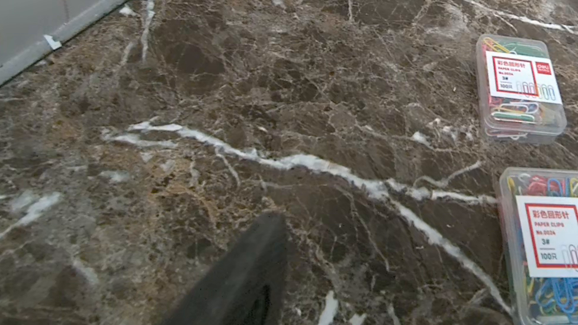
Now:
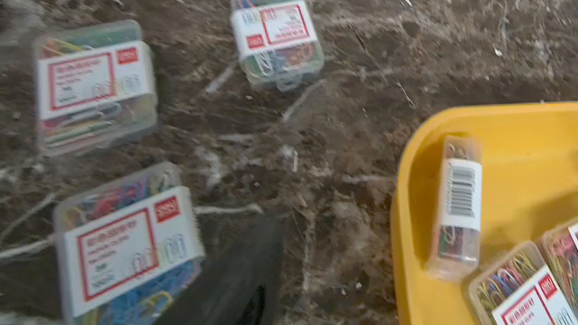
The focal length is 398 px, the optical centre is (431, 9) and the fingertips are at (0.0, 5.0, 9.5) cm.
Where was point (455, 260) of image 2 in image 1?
out of view
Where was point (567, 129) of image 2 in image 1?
out of view
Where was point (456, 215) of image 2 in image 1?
out of view
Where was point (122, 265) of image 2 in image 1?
[562, 249]
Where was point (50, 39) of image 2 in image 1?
[488, 38]
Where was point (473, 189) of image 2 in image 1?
out of view
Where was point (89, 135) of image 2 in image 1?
[520, 122]
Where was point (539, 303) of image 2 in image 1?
out of view
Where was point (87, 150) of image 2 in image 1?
[507, 135]
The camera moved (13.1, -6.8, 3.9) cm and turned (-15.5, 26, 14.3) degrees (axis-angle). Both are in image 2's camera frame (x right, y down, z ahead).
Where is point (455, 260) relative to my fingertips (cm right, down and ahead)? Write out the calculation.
In image 1: out of view, so can't triangulate
Estimated depth ≈ 21.3 cm
Right of the camera ≈ 1.3 cm
Down from the camera ≈ 12.6 cm
Offset = (right, down, depth) − fingertips = (1.3, 12.6, 21.3) − (0.0, 5.0, 9.5) = (1.3, 7.6, 11.8) cm
Between the fingers? no
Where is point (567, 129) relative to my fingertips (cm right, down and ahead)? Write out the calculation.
In image 1: out of view, so can't triangulate
Estimated depth ≈ 30.4 cm
Right of the camera ≈ 10.4 cm
Down from the camera ≈ 8.6 cm
Offset = (right, down, depth) − fingertips = (10.4, 8.6, 30.4) − (0.0, 5.0, 9.5) = (10.4, 3.6, 20.9) cm
Between the fingers? no
